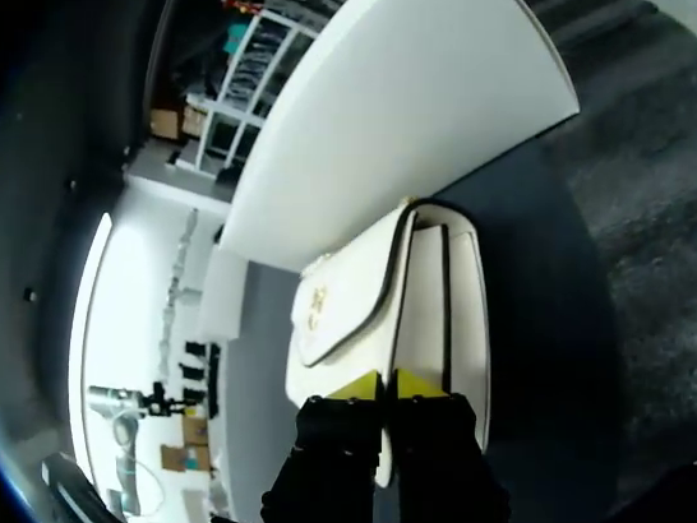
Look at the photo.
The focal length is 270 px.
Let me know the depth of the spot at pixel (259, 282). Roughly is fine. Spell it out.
seventy-one centimetres
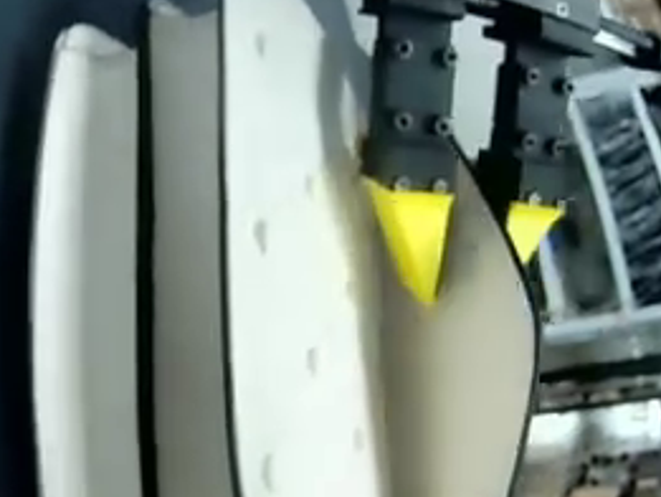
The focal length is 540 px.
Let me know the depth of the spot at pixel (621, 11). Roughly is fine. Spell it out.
two hundred sixty-nine centimetres
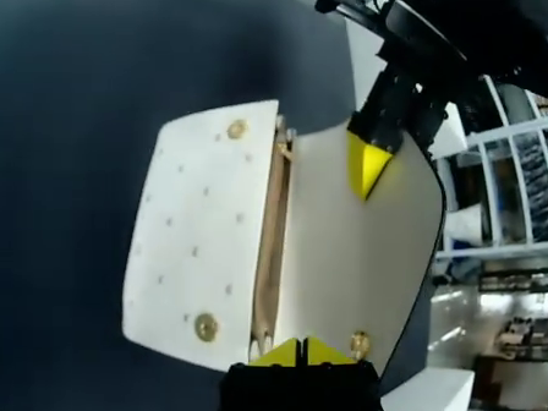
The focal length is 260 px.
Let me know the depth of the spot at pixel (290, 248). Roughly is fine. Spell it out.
twenty centimetres
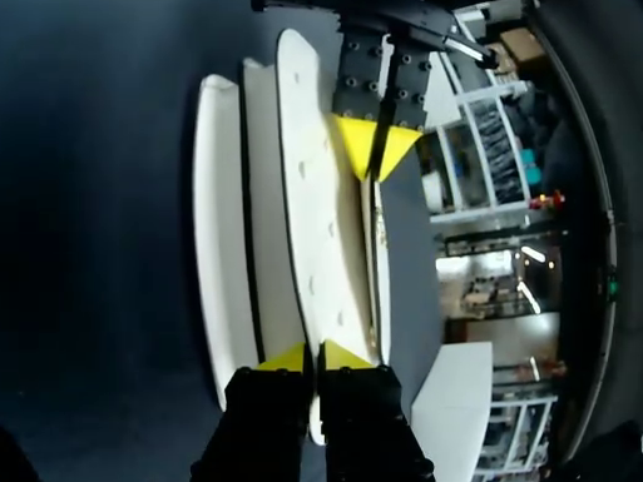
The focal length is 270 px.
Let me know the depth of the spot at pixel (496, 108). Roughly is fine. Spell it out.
one hundred ninety-six centimetres
